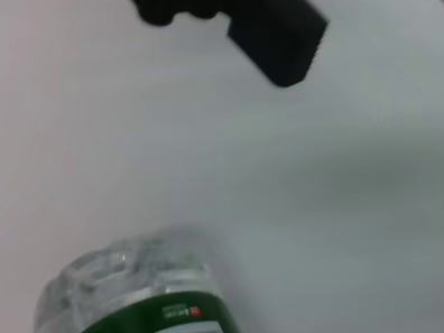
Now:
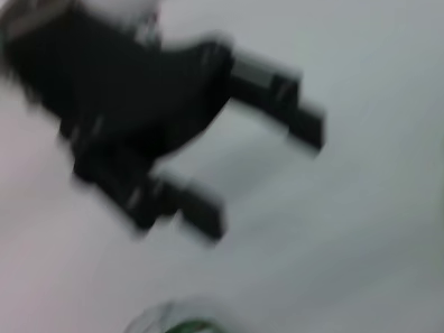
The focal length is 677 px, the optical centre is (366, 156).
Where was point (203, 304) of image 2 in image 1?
[204, 244]
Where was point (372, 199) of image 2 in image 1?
out of view
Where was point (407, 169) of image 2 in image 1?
out of view
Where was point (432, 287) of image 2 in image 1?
out of view
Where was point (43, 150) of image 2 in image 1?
out of view
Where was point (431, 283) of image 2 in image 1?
out of view
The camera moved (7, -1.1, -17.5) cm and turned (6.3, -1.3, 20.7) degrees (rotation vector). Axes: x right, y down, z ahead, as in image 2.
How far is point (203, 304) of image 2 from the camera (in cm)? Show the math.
Match in image 1: (204, 244)
Lens distortion: small
Without the rotation = (204, 244) rotated by (-6.3, 1.3, -20.7) degrees = (272, 369)
Parallax in x = 272 - 203 = 69 px
Pixels from centre = 272 - 366 = -94 px
Depth = (focal length * move right - pixels from centre * move ahead) / parallax = (677 * 7 - (-94) * (-17.5)) / 69 = (4739 - 1645) / 69 = 3094 / 69 = 44.8 cm
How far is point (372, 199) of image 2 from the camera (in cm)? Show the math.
Match in image 1: out of view, so can't triangulate
Estimated depth ≈ 47.9 cm
